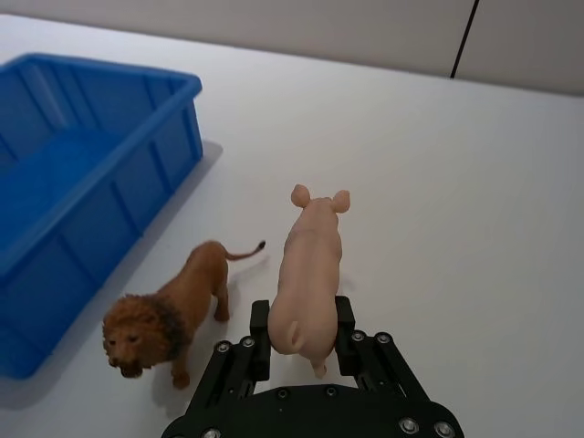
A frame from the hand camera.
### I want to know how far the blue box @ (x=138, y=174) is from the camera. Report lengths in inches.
9.7

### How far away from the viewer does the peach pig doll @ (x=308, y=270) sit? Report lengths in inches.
6.4

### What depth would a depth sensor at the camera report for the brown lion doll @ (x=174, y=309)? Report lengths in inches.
6.4

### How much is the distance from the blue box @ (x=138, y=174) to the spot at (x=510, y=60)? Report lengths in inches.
16.8

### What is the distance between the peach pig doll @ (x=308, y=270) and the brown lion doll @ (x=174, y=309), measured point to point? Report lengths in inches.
2.5

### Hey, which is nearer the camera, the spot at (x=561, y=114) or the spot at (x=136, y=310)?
spot at (x=136, y=310)

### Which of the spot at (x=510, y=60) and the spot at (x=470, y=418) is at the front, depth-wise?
spot at (x=470, y=418)

